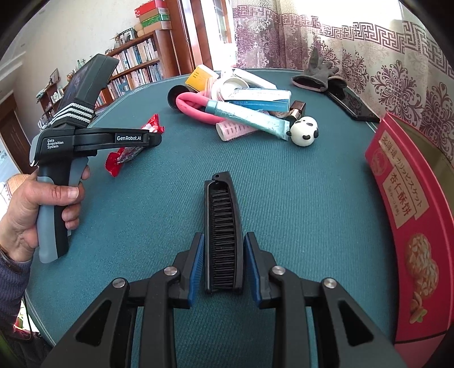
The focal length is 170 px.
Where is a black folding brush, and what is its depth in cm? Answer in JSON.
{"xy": [224, 229], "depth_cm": 12.4}
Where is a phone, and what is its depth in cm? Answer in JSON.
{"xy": [353, 106], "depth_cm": 23.5}
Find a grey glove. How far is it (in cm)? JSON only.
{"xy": [317, 74], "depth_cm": 29.3}
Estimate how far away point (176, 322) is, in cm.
9.3
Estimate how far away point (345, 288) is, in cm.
8.8
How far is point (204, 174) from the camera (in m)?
0.180
